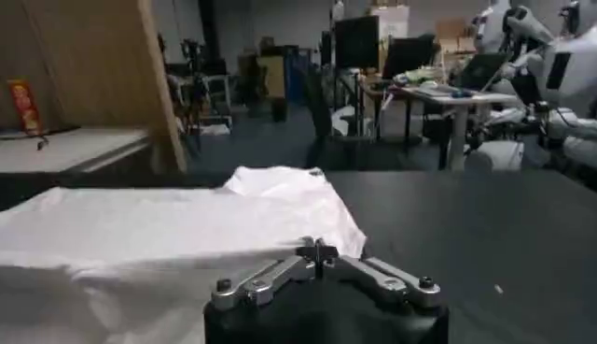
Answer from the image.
Q1. how far away is the spot at <481, 185> from the camera in this shot
A1. Depth: 53 centimeters.

Q2. In this image, which is closer: the spot at <255, 92> or the spot at <112, 81>?
A2. The spot at <112, 81>, I think.

Q3. How far are the spot at <456, 288> and the spot at <481, 185> from each other?
A3. Estimated: 30 centimeters.

Q4. Which is at less depth: the spot at <563, 233> or the spot at <118, 103>?
A4. It's the spot at <563, 233>.

Q5. which is deeper the spot at <456, 288> or the spot at <258, 162>
A5. The spot at <258, 162> lies farther out.

Q6. Give me the direct distance from the spot at <258, 162> to the spot at <563, 233>.
A6. Just about 319 centimeters.

Q7. how far is the spot at <112, 81> from the spot at <118, 103> in real life
A7. Estimated: 10 centimeters.

